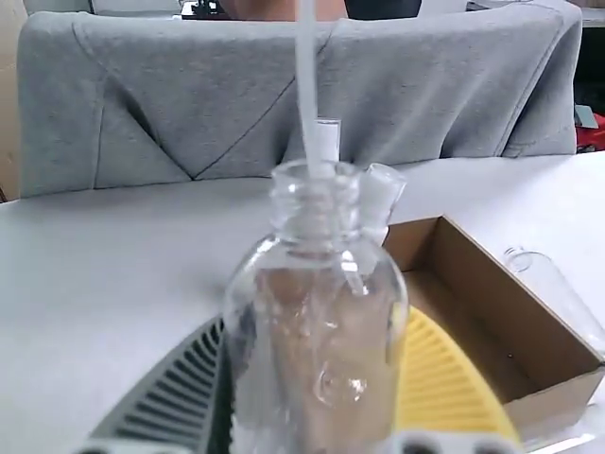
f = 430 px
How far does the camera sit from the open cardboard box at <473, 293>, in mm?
Close to 316 mm.

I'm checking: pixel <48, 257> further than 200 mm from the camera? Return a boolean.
true

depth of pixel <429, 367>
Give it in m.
0.093 m, roughly.

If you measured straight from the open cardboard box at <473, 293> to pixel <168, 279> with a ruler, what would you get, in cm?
24.5 cm

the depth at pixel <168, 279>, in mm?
Around 365 mm.

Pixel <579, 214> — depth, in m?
Pixel <579, 214> sits about 0.423 m away.

